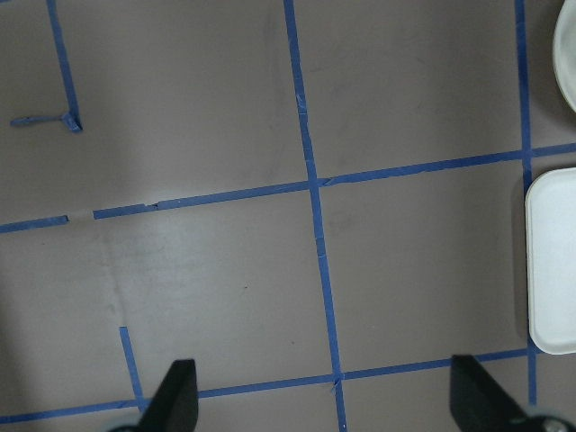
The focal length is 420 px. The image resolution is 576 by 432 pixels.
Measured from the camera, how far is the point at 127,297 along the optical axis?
0.482 meters

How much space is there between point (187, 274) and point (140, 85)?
8.30 inches

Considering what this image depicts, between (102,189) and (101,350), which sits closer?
(102,189)

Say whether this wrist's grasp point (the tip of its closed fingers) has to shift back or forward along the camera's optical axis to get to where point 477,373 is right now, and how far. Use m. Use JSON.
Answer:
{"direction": "back", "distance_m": 0.030}

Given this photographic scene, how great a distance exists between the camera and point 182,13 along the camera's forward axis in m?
0.426

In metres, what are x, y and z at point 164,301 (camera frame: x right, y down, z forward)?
(-0.145, 0.097, 0.484)

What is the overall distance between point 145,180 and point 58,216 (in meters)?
0.107

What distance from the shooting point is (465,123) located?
1.480ft

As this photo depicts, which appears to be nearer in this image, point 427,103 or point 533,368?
point 427,103

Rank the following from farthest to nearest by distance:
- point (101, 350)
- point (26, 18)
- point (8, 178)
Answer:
point (101, 350) > point (8, 178) > point (26, 18)

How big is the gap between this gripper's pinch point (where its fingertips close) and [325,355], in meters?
0.361

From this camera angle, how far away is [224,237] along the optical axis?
0.472 m

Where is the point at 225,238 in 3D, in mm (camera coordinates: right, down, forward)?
(-72, 24, 472)

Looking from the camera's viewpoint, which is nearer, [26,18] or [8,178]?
[26,18]

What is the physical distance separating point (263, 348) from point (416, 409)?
0.207 meters

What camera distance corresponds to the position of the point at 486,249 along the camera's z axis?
18.87 inches

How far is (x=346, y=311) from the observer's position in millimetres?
492

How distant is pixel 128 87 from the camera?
0.440 meters

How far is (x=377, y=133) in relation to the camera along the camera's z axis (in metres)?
0.452

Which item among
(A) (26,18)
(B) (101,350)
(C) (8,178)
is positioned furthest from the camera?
(B) (101,350)

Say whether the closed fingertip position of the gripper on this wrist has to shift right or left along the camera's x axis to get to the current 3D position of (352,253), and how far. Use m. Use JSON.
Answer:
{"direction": "right", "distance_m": 0.060}

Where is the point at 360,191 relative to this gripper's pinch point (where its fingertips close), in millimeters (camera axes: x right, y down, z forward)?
(67, -87, 304)

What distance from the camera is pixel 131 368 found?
0.499m

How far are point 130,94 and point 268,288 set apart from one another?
0.853 feet

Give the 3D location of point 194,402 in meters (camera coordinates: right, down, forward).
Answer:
(-0.032, 0.064, 0.143)

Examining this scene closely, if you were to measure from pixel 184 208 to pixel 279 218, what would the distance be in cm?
10.7

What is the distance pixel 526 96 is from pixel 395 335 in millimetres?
303
